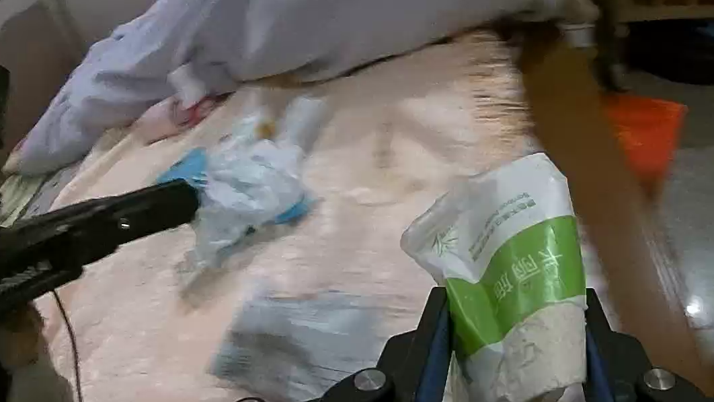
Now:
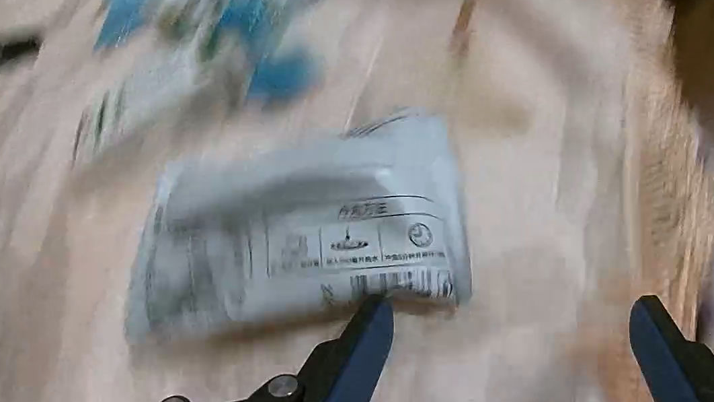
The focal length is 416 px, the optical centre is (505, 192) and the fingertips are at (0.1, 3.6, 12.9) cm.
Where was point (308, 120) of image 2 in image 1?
[313, 229]
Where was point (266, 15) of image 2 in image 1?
[274, 177]
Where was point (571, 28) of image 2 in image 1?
[442, 120]
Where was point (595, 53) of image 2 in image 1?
[454, 130]
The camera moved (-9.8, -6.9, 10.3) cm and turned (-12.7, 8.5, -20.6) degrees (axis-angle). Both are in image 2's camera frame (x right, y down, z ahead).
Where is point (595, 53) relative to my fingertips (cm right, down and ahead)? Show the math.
Same point in image 1: (454, 130)
Lens distortion: small
With the camera's turn undone = (454, 130) rotated by (12.7, -8.5, 20.6) degrees = (431, 2)
Parallax in x = 431 - 595 = -164 px
Pixels from centre = 431 - 505 = -74 px
Depth = (focal length × move right - pixels from centre × move ahead) / parallax = (416 × (-9.8) - (-74) × 10.3) / (-164) = (-4076.8 - (-762.2)) / (-164) = -3314.6 / (-164) = 20.2 cm
Right of the camera ≈ 4.6 cm
Down from the camera ≈ -7.2 cm
Offset = (right, down, depth) - fingertips = (4.6, -7.2, 20.2) - (0.1, 3.6, 12.9) = (4.5, -10.8, 7.3) cm
If I closed now, would that point be between the fingertips? no
